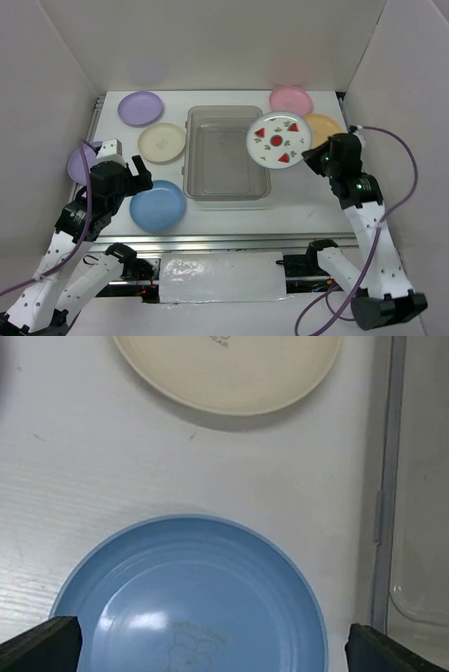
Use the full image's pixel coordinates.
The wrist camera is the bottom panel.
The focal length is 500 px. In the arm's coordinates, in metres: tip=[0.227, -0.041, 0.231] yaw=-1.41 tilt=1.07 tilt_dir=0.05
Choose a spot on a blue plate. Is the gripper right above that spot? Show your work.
Blue plate: at (190, 662)
Spot straight below the gripper: (157, 652)
Error right in the image ≈ 0.024 m
Error up in the image ≈ -0.007 m
Image right, in the arm's axes = (cos(yaw), sin(yaw)) = (cos(-1.41), sin(-1.41)) = (0.160, -0.987)
Image up, in the arm's axes = (-sin(yaw), cos(yaw)) = (0.987, 0.160)
Move = error right × image right + error up × image up = 0.024 × (0.160, -0.987) + (-0.007) × (0.987, 0.160) = (-0.003, -0.025) m
Target = tip + move = (0.227, -0.041) + (-0.003, -0.025) = (0.224, -0.066) m
Length of the move = √((-0.003)² + (-0.025)²) = 0.025 m
Lined up (within 0.02 m)? 0.025 ≥ 0.02, so no
